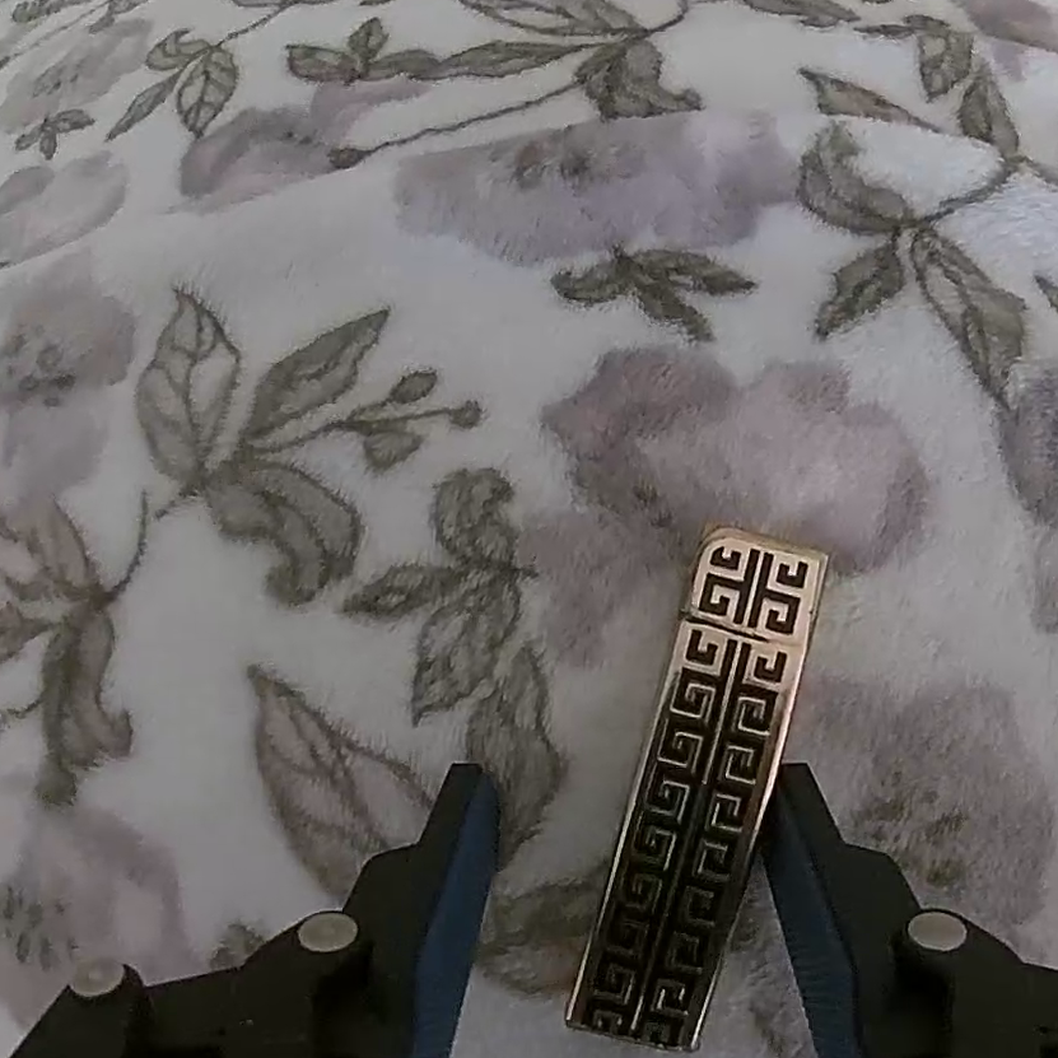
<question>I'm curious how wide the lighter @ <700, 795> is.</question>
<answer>It measures about 2.0 centimeters.</answer>
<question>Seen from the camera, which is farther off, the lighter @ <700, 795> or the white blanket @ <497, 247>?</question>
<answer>Farther: the white blanket</answer>
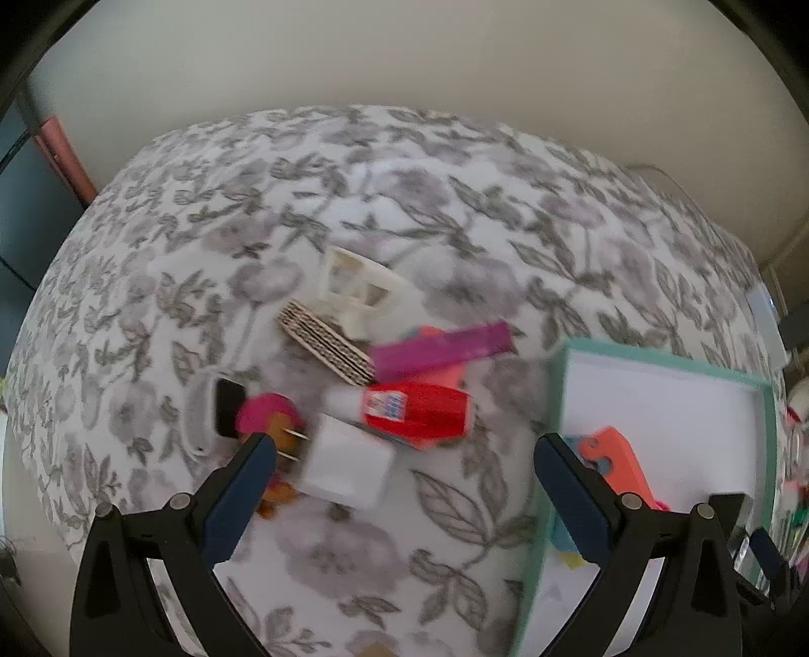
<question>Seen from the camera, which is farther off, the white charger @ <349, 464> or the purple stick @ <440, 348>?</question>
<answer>Farther: the purple stick</answer>
